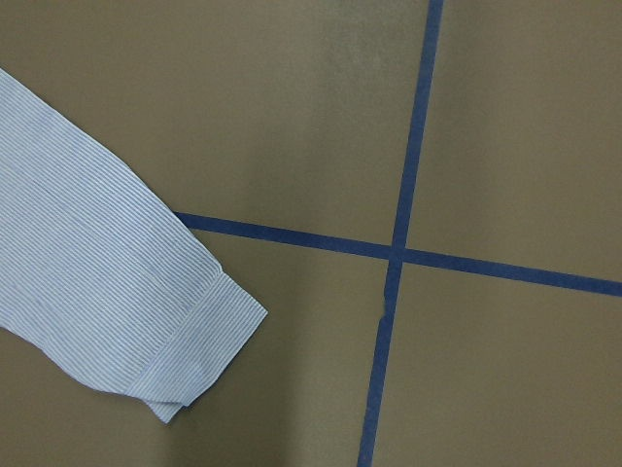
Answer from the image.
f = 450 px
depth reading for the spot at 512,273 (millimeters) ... 313
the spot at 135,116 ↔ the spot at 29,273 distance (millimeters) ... 137
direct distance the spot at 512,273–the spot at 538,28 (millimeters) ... 175
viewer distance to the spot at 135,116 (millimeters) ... 327
